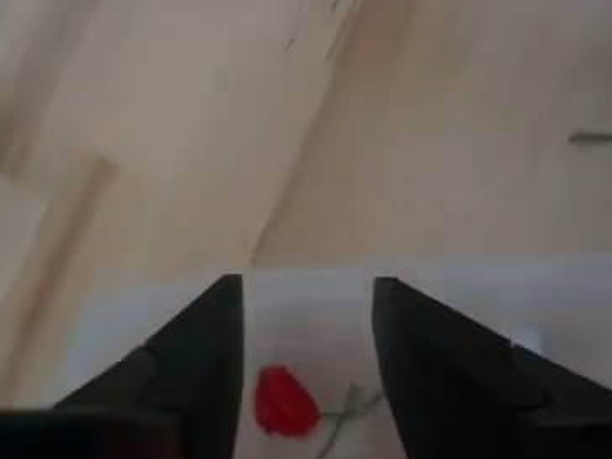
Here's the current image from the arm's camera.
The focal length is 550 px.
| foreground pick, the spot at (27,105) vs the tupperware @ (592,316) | tupperware @ (592,316) |
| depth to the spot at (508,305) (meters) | 0.189 |
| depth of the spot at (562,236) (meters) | 0.189 |
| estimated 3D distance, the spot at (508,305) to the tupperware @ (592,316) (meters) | 0.025 |
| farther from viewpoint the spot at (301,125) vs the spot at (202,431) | spot at (301,125) |
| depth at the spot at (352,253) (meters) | 0.200 |
